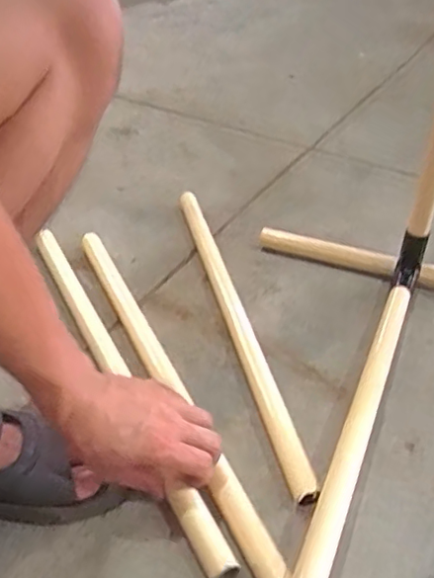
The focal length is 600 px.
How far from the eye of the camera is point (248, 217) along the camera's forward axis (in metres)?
0.968

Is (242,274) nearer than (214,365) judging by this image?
No

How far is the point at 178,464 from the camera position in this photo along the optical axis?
504 millimetres

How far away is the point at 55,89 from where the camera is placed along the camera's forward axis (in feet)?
1.502

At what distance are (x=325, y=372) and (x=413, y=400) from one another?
104 millimetres

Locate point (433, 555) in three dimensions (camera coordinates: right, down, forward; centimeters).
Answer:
(19.7, 24.3, 51.8)

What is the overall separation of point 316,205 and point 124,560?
2.305ft

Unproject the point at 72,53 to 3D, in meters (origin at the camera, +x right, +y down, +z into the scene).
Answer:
(-0.104, -0.169, 0.453)

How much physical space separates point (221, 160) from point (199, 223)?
28.1 cm

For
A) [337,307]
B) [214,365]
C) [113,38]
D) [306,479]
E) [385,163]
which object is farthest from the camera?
[385,163]

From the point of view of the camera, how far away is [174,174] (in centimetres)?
111.2

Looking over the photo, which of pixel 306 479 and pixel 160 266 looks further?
pixel 160 266

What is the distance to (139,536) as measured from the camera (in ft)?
1.719

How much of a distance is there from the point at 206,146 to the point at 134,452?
84.3 cm

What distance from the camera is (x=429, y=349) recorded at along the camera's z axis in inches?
28.88

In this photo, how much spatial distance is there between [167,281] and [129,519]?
385 mm

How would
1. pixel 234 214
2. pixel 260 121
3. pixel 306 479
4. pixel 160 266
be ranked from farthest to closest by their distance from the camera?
pixel 260 121 → pixel 234 214 → pixel 160 266 → pixel 306 479

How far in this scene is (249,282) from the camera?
836 millimetres

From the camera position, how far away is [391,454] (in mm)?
612

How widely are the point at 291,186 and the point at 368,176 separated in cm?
15.8

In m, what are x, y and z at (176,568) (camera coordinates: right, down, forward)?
(-0.035, 0.242, 0.499)

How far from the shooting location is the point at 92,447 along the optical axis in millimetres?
499

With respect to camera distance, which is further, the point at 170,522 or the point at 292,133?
the point at 292,133
